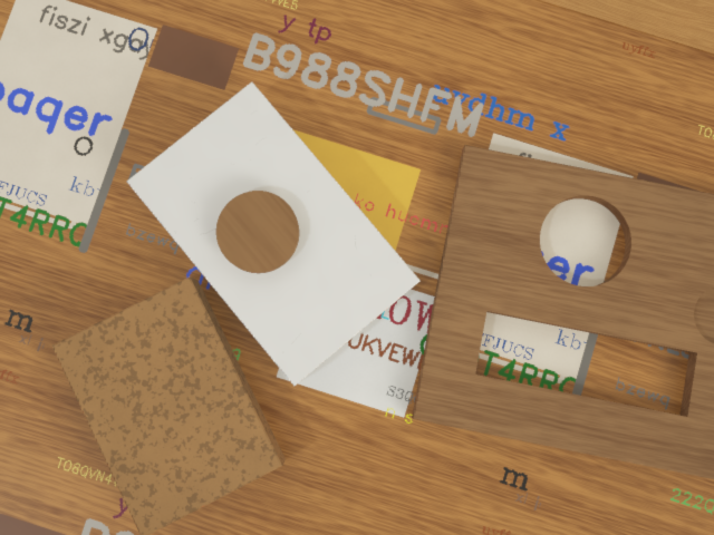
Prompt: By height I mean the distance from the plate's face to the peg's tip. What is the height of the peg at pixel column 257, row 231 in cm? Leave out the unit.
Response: 0.7

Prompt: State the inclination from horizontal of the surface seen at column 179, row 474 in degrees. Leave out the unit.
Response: 0

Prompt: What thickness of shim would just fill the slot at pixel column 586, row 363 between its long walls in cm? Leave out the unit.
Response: 3.4

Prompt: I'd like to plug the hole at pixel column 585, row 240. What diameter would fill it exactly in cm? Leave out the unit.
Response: 5.0

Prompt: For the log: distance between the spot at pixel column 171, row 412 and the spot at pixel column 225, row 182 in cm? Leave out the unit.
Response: 12.2

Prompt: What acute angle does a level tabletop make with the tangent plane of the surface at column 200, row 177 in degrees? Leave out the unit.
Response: 0

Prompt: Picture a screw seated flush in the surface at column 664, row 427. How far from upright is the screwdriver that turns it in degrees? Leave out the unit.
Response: 0

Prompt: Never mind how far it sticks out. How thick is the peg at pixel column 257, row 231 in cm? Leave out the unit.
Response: 4.2

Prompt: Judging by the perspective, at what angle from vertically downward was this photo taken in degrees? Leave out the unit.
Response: 6

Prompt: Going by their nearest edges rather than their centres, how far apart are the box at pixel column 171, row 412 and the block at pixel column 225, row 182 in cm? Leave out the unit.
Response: 0.6

